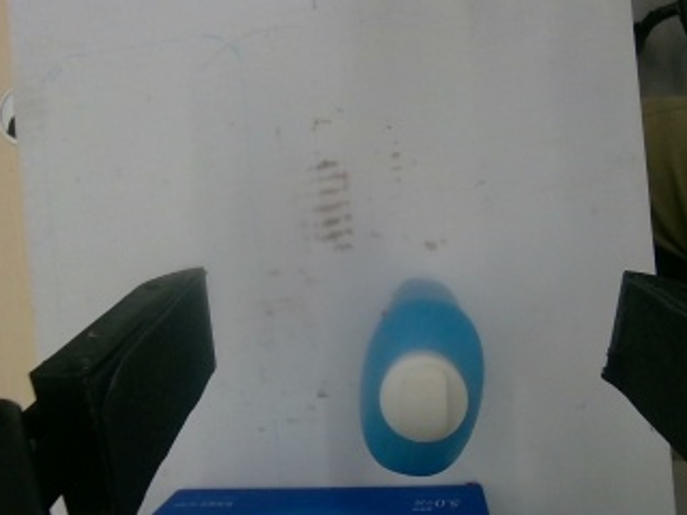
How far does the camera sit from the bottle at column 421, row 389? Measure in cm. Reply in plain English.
The distance between the lens and the bottle at column 421, row 389 is 16.6 cm.
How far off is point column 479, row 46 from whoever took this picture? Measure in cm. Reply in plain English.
The depth of point column 479, row 46 is 34.9 cm.
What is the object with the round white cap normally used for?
Holding and dispensing a liquid
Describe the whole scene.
A blue bottle with a white cap stands on a worn white surface marked with brown smudges, seen from above. Two dark gripper fingers reach in from the left and right sides. Part of a flat blue object with pale lettering shows at the bottom edge.
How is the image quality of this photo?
The photo is dim and rather soft, with little fine detail.
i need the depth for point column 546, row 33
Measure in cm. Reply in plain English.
Point column 546, row 33 is at a depth of 34.2 cm.
